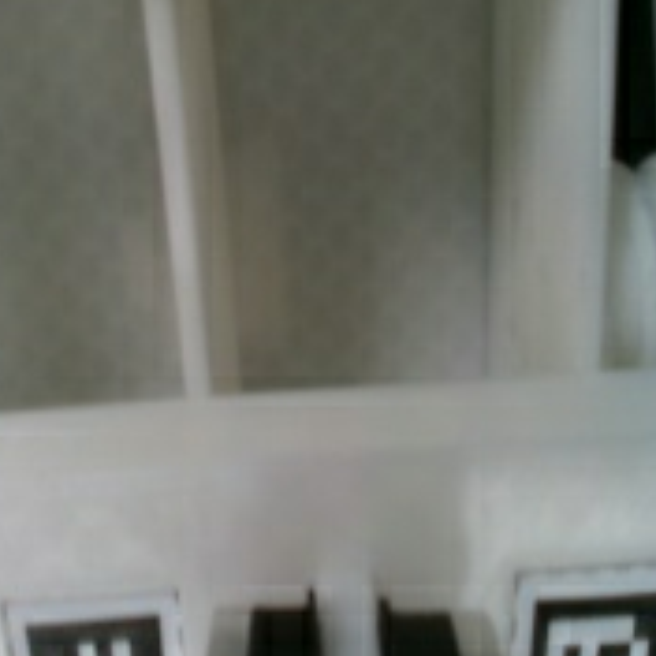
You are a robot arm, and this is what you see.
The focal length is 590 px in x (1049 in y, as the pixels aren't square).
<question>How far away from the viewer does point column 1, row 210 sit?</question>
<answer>The depth is 0.125 m.</answer>
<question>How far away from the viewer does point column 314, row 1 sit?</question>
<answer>The depth is 0.122 m.</answer>
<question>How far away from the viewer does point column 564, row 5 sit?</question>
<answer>The depth is 0.092 m.</answer>
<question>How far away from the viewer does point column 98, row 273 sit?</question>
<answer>The depth is 0.129 m.</answer>
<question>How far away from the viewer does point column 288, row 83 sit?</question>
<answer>The depth is 0.124 m.</answer>
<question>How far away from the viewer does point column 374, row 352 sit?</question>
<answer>The depth is 0.137 m.</answer>
